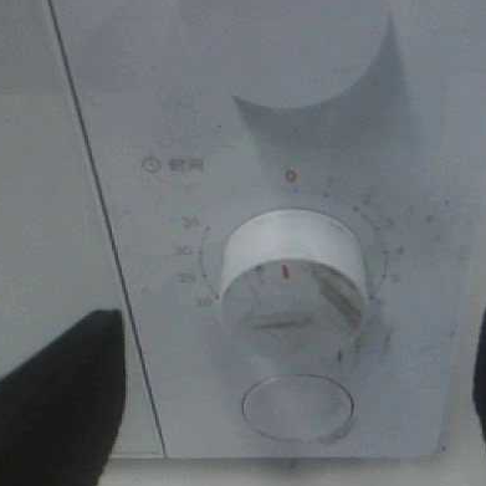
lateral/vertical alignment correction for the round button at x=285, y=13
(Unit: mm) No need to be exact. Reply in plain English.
Correction is 3mm left and 63mm up.
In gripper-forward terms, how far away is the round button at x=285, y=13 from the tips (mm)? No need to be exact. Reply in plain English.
The round button at x=285, y=13: 9mm.
